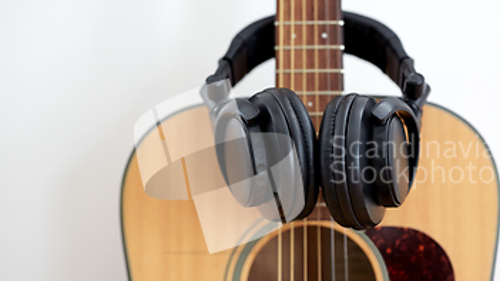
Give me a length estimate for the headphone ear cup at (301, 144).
~7.8cm.
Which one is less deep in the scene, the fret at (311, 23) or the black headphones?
The black headphones.
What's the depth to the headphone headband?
~55.5cm.
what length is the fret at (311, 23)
~5.8cm.
